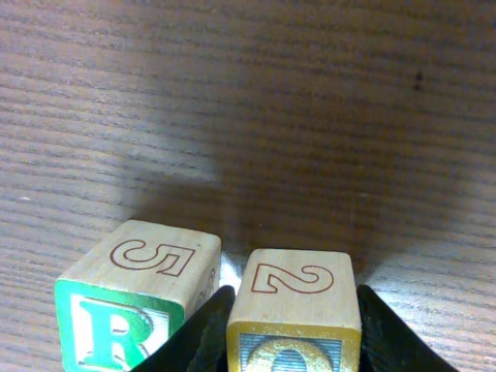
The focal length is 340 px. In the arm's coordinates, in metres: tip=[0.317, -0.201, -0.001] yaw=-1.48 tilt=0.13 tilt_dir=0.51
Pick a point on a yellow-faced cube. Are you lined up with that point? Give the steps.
Yellow-faced cube: pixel (293, 329)
Going straight down, the gripper lands at: (287, 305)
Gap right in the picture ≈ 0.002 m
Gap up in the picture ≈ 0.012 m (measured parallel to the ground, though from here the point appears below the landing spot)
Picture right, in the arm's axes = (cos(yaw), sin(yaw)) = (cos(-1.48), sin(-1.48)) = (0.091, -0.996)
Picture up, in the arm's axes = (-sin(yaw), cos(yaw)) = (0.996, 0.091)
Move = gap right · picture right + gap up · picture up = 0.002 · (0.091, -0.996) + 0.012 · (0.996, 0.091) = (0.012, -0.001) m
Target = tip + move = (0.317, -0.201) + (0.012, -0.001) = (0.329, -0.202) m
Length of the move = √(0.012² + (-0.001)²) = 0.012 m
Lined up (within 0.02 m)? 0.012 < 0.02, so yes
